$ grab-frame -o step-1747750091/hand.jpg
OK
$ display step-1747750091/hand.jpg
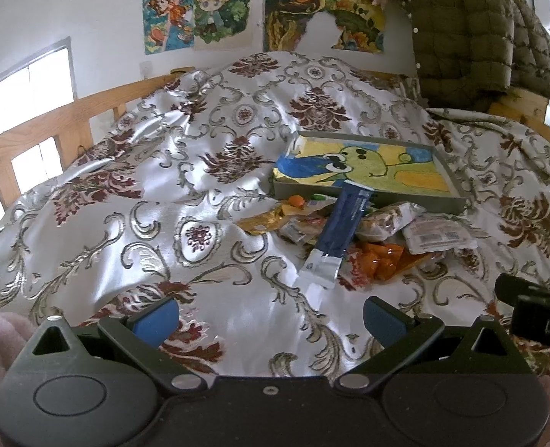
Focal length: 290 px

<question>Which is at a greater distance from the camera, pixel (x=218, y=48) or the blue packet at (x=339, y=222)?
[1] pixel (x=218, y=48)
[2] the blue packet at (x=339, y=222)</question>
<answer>1</answer>
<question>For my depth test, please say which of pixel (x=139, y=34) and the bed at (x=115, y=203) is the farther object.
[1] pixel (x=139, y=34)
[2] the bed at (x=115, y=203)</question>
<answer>1</answer>
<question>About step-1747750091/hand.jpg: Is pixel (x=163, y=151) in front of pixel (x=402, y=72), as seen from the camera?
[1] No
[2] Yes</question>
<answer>2</answer>
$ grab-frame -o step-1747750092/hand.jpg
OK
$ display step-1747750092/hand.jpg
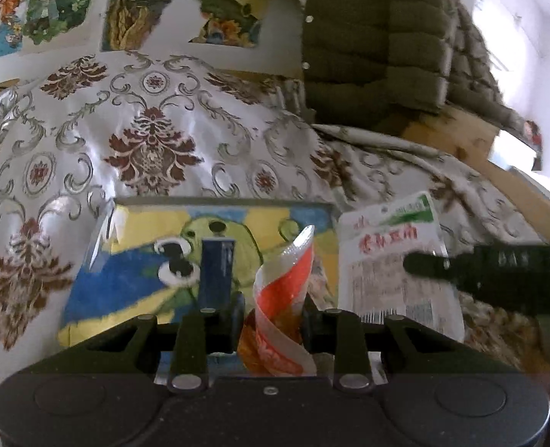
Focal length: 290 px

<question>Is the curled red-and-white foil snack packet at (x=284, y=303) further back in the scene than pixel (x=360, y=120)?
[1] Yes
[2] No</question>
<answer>2</answer>
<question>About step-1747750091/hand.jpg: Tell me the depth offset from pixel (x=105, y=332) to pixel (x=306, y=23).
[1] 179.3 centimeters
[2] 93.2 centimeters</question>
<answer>2</answer>
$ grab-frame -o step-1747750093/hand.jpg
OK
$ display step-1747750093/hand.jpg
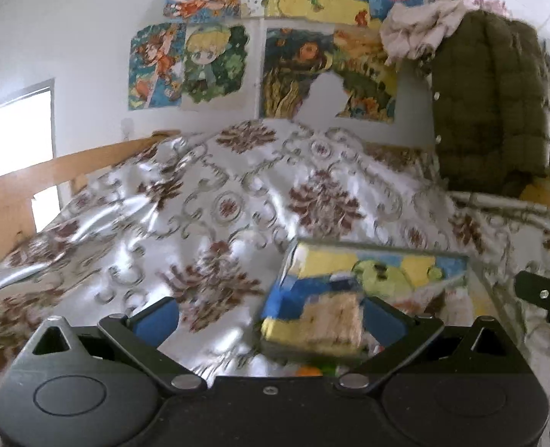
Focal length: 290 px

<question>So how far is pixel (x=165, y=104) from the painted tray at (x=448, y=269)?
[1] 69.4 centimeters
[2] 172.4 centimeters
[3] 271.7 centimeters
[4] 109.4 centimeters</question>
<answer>4</answer>
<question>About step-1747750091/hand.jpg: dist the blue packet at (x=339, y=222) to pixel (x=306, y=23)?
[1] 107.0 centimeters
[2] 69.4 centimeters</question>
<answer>1</answer>
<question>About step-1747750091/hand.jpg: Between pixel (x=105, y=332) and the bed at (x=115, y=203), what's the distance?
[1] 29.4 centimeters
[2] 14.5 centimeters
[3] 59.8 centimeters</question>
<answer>1</answer>
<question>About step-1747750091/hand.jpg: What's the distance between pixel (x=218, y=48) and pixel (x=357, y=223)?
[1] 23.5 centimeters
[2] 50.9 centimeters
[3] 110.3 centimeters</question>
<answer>3</answer>
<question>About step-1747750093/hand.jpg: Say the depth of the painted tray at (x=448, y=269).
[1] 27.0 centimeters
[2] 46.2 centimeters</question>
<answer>2</answer>
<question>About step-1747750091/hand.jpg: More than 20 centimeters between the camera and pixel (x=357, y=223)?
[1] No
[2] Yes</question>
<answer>2</answer>
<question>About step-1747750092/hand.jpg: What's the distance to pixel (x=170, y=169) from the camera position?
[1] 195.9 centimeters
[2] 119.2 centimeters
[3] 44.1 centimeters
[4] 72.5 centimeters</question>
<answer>3</answer>
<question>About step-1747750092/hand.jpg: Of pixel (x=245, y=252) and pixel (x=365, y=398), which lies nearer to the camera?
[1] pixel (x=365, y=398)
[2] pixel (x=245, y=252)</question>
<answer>1</answer>
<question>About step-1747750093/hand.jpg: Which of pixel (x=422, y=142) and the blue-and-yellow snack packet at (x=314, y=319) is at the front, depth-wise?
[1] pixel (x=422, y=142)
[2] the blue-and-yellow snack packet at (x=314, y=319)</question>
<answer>2</answer>
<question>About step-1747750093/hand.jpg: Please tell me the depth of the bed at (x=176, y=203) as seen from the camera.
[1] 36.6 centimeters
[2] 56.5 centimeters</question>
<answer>2</answer>
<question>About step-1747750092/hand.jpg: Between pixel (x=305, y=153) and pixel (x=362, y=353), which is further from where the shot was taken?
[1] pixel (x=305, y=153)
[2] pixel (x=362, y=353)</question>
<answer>1</answer>
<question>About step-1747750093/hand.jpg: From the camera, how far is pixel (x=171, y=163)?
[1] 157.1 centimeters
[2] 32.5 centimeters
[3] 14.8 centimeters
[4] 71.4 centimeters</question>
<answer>4</answer>
